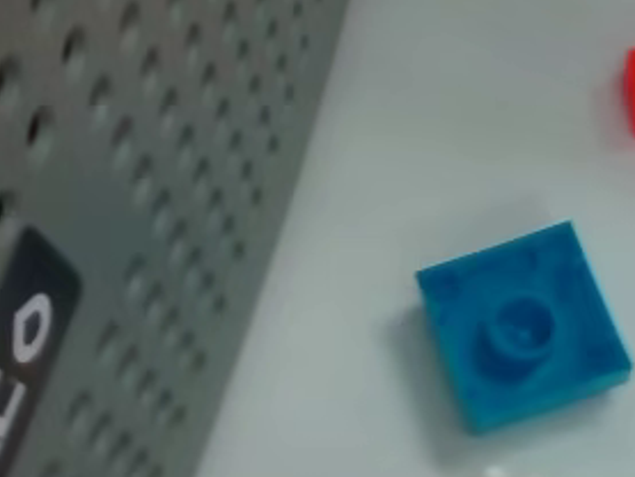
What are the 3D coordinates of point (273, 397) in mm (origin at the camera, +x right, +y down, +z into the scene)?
(-8, 30, 266)

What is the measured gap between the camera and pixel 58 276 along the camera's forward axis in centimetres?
16.7

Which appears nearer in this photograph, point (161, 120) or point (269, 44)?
point (161, 120)

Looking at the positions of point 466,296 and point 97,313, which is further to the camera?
point 466,296

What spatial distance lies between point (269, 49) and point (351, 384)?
0.07 m

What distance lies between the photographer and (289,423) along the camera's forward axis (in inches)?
10.38

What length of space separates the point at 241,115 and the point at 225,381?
0.183 feet

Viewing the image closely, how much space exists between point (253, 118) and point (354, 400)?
6.4cm

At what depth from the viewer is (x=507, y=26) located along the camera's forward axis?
29.2 cm

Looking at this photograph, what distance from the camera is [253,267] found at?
248 millimetres

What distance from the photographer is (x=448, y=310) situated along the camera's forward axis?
0.26 meters

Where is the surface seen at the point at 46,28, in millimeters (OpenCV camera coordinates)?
(-28, -21, 150)

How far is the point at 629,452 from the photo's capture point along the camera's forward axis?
0.26 meters

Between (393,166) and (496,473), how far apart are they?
0.231ft

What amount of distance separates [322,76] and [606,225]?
0.205ft

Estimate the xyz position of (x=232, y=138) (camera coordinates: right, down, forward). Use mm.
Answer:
(-13, -15, 223)

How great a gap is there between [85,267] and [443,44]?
137 mm

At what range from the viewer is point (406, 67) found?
290 millimetres

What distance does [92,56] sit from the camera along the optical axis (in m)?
0.16

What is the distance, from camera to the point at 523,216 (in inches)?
10.83
